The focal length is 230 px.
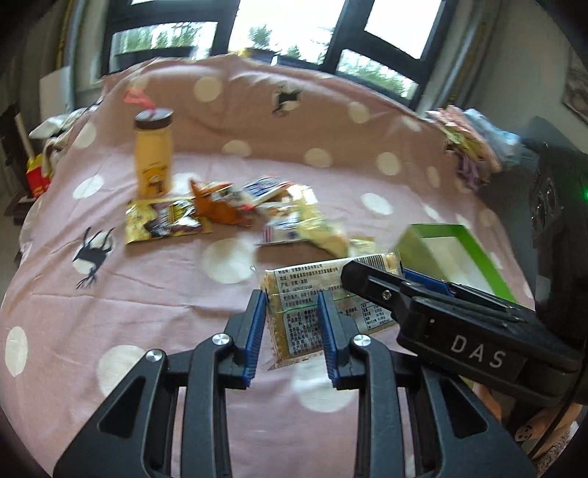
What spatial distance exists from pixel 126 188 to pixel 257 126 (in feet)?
1.079

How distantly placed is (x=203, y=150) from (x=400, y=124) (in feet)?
1.831

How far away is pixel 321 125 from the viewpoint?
52.4 centimetres

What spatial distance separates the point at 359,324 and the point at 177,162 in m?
0.451

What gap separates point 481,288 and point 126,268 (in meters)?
0.604

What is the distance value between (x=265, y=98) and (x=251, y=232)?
36.0cm

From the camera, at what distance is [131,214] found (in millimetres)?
265

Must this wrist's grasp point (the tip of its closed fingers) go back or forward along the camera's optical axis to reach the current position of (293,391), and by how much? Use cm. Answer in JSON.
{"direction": "forward", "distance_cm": 5.1}

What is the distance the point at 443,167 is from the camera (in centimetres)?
62.7

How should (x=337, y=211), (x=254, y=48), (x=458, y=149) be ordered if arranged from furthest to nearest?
(x=254, y=48) > (x=458, y=149) > (x=337, y=211)

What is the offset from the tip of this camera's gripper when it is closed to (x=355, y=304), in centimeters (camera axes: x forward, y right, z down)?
(0.4, 3.8, 0.5)

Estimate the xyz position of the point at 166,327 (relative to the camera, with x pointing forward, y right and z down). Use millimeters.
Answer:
(193, -132, 90)

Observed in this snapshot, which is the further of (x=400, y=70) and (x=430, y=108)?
(x=430, y=108)

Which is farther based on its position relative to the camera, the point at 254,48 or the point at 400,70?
the point at 400,70

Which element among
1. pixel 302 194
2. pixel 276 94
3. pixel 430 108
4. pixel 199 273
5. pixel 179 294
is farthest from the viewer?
pixel 430 108

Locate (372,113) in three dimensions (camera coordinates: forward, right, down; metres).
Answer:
(0.549, 0.223, -0.366)

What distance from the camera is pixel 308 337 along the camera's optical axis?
11.8 cm

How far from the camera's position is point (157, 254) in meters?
0.251

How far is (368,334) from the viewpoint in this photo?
129 millimetres

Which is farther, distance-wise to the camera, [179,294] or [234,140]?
[234,140]

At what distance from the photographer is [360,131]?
0.549 metres

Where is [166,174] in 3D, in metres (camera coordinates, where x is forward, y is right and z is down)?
(0.315, -0.210, -0.108)

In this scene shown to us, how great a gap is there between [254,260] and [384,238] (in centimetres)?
23.8

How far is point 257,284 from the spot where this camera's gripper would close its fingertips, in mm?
142

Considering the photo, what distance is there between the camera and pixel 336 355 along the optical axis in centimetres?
7.1

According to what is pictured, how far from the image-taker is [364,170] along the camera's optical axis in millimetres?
557

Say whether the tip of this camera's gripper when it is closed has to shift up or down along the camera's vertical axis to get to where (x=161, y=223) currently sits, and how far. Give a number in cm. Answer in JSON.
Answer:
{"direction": "up", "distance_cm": 5.8}
